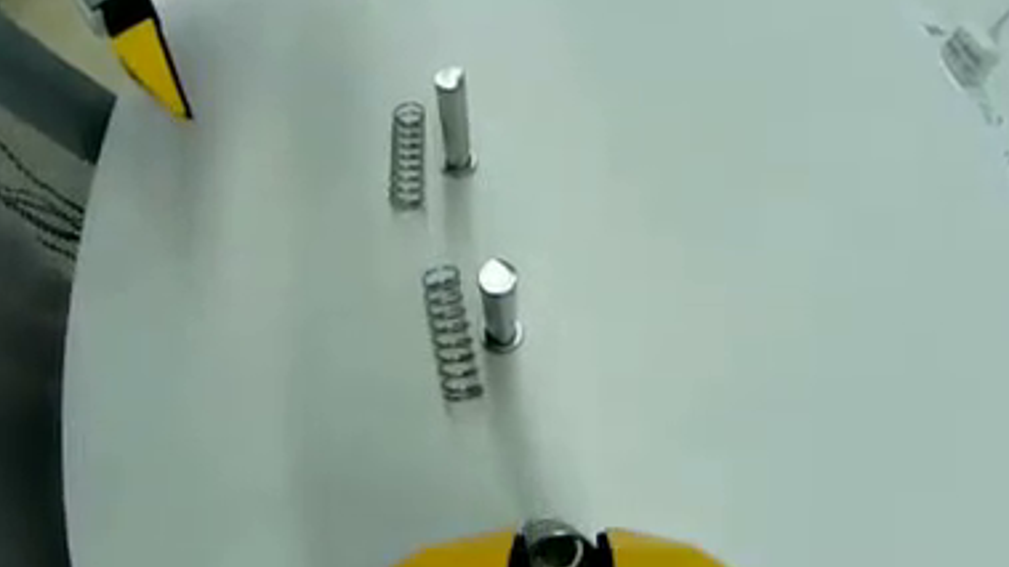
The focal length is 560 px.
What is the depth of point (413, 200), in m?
0.24
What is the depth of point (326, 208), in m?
0.24
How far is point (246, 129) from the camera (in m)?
0.25
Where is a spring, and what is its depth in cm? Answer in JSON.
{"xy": [443, 288], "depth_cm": 22.7}
